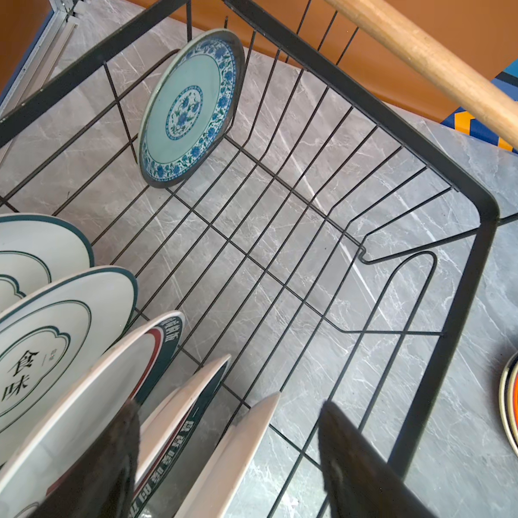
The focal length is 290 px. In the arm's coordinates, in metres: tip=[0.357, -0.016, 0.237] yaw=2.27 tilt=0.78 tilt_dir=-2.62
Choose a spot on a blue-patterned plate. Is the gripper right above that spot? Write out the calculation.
Blue-patterned plate: at (193, 101)
Going straight down, the gripper lands at: (203, 390)
Error right in the image ≈ -0.011 m
Error up in the image ≈ 0.242 m
Image right, in the arm's axes = (cos(yaw), sin(yaw)) = (cos(2.27), sin(2.27)) = (-0.644, 0.765)
Image up, in the arm's axes = (-sin(yaw), cos(yaw)) = (-0.765, -0.644)
Move = error right * image right + error up * image up = -0.011 * (-0.644, 0.765) + 0.242 * (-0.765, -0.644) = (-0.178, -0.164) m
Goal = tip + move = (0.357, -0.016) + (-0.178, -0.164) = (0.179, -0.180) m
Distance to move = sqrt((-0.178)^2 + (-0.164)^2) = 0.242 m
Lined up (within 0.02 m)? 0.242 >= 0.02, so no
